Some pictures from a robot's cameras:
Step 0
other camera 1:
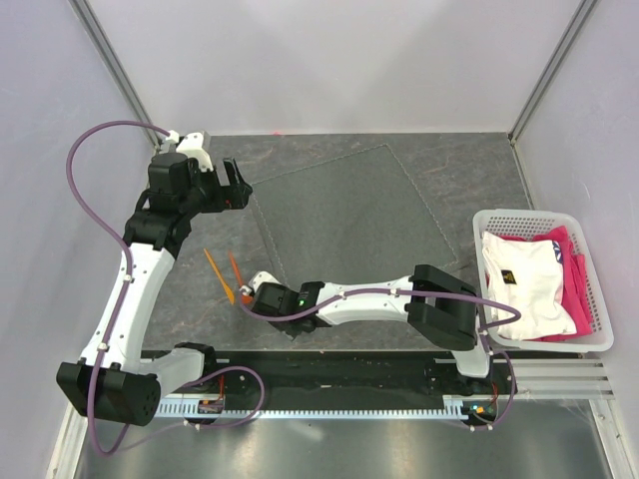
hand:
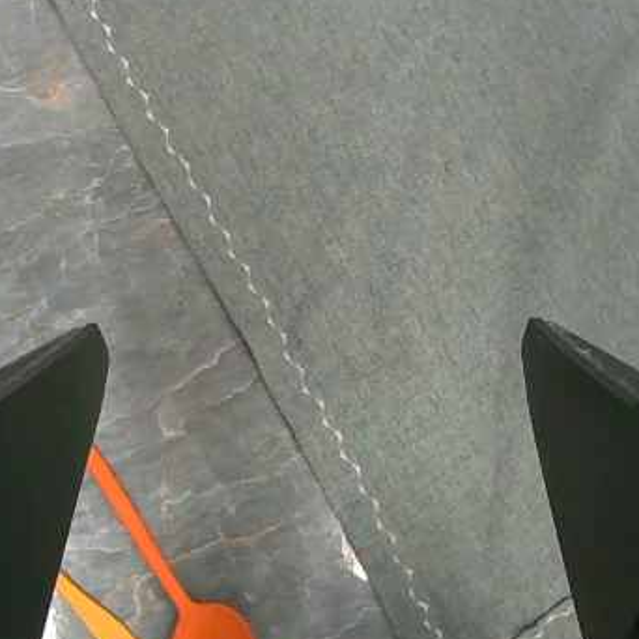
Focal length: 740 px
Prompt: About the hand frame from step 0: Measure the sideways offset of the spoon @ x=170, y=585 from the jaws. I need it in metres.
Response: left by 0.075

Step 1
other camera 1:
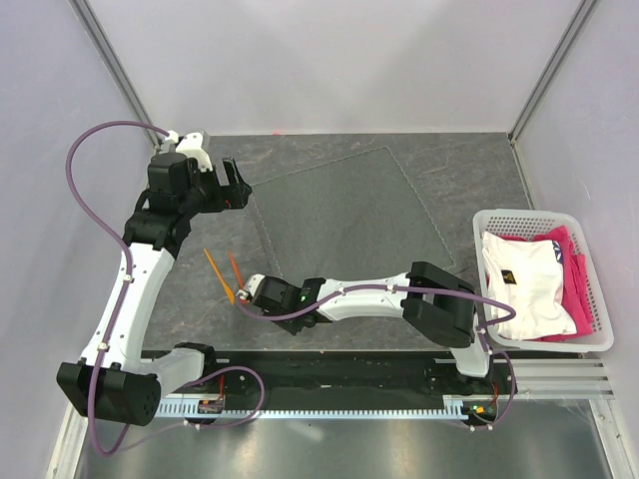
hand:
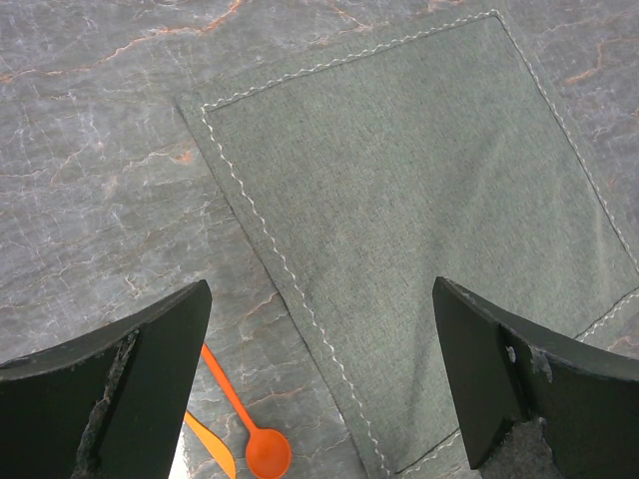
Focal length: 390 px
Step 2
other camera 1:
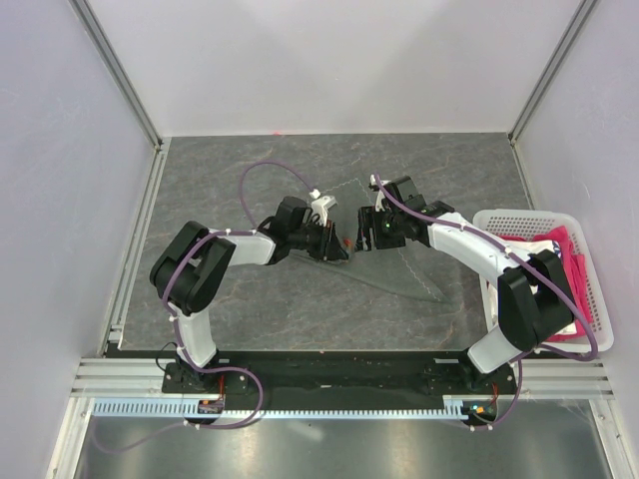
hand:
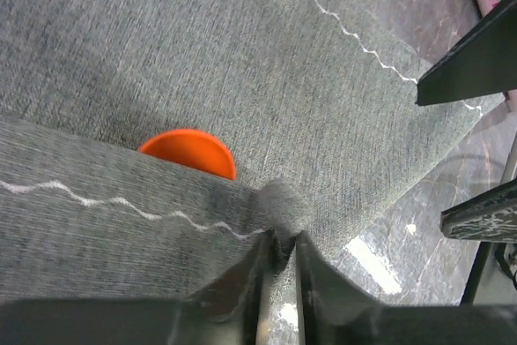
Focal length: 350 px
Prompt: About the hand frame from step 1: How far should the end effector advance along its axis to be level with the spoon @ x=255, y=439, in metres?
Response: 0.011

